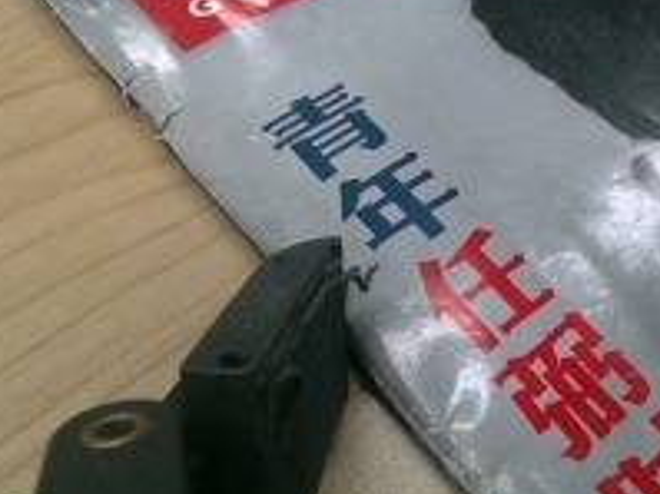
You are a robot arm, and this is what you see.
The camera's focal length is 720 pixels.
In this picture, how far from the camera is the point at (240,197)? ~123 millimetres
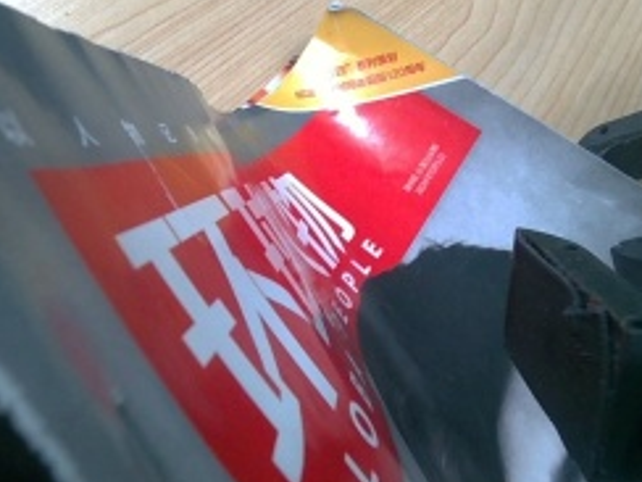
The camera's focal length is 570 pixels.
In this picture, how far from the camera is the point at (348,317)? ~140 millimetres
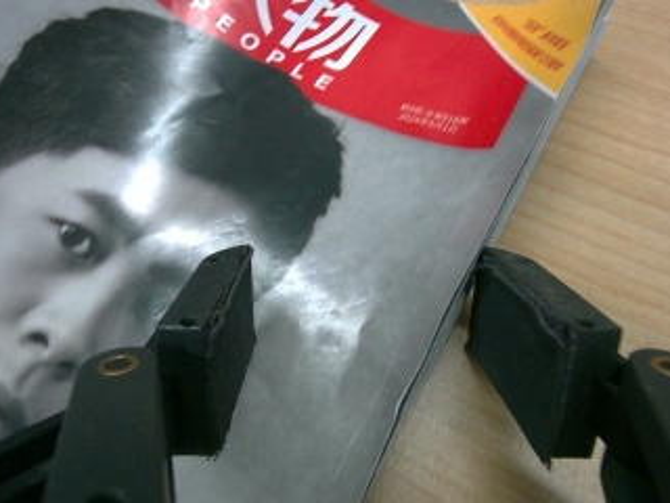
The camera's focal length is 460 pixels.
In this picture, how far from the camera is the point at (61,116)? ~129 millimetres
